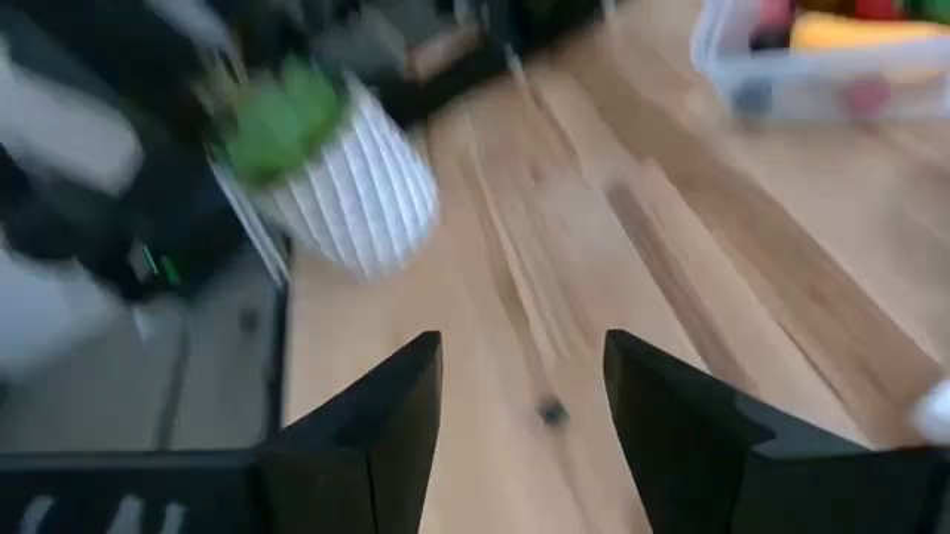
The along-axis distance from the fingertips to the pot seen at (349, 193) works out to 269 millimetres.
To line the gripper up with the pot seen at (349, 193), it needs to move 114 millimetres to the left.
